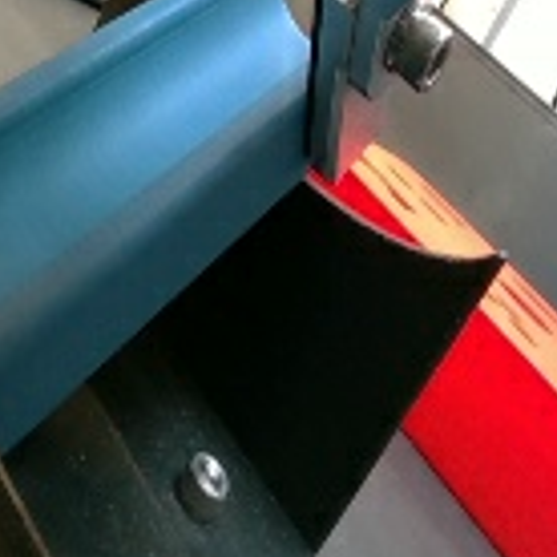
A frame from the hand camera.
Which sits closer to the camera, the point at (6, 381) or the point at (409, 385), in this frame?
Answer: The point at (6, 381)
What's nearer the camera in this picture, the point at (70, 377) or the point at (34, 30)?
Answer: The point at (70, 377)
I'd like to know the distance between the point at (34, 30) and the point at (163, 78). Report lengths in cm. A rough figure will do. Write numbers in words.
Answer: Twenty centimetres
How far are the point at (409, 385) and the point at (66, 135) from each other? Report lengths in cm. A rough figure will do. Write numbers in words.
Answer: Eight centimetres
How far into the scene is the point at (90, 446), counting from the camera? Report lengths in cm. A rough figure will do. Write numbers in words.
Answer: Thirteen centimetres
